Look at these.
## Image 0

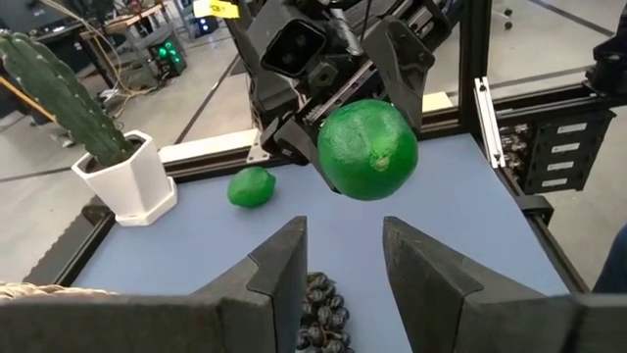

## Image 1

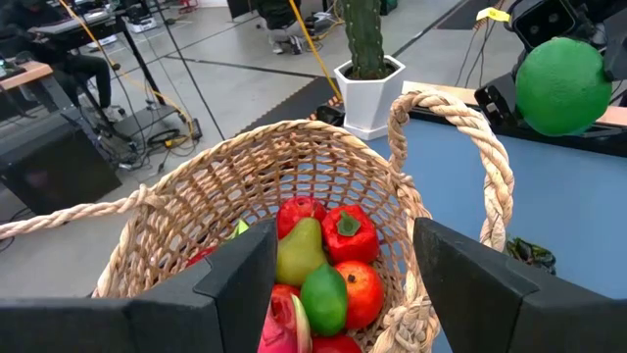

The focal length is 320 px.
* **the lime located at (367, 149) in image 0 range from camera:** 18.3 centimeters
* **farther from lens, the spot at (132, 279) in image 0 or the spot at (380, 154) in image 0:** the spot at (132, 279) in image 0
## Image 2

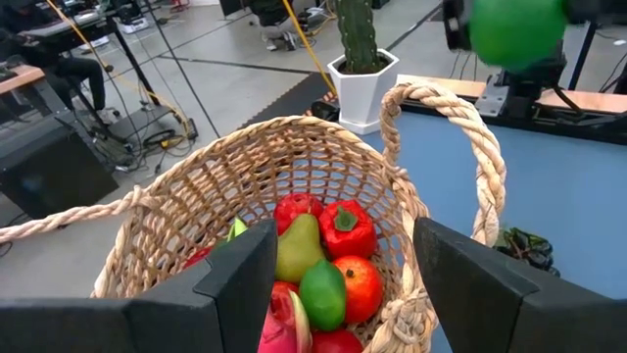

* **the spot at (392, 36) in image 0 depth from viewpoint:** 22.1 centimeters
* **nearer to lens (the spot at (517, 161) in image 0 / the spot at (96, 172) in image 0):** the spot at (96, 172) in image 0
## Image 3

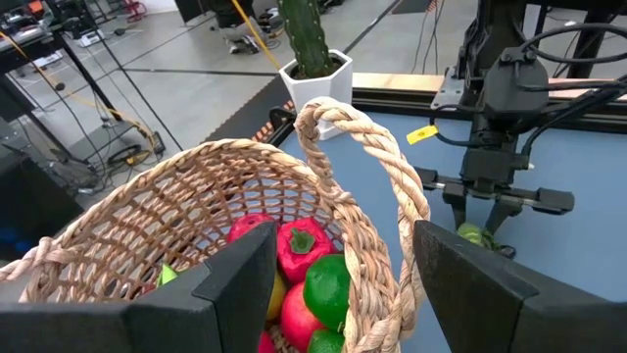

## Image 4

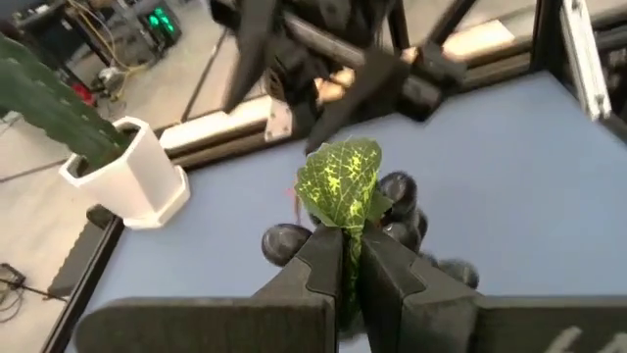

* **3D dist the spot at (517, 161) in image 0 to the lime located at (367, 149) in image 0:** 58.6 centimeters
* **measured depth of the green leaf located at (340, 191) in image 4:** 9.1 centimeters
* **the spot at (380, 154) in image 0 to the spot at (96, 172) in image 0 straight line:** 53.9 centimeters
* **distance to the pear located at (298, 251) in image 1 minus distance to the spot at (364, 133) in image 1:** -30.3 centimeters
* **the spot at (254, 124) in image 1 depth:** 265.1 centimeters
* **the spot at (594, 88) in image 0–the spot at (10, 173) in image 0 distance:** 448.2 centimeters
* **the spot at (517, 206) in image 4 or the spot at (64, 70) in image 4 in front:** the spot at (517, 206) in image 4
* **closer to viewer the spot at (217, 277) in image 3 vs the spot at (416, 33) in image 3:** the spot at (217, 277) in image 3
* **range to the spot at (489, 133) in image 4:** 41.7 centimeters
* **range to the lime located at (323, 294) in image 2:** 31.7 centimeters
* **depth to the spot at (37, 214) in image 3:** 197.2 centimeters
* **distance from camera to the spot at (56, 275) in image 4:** 193.5 centimeters
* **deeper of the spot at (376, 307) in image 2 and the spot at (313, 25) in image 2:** the spot at (313, 25) in image 2
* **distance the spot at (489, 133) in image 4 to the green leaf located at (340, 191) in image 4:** 39.9 centimeters
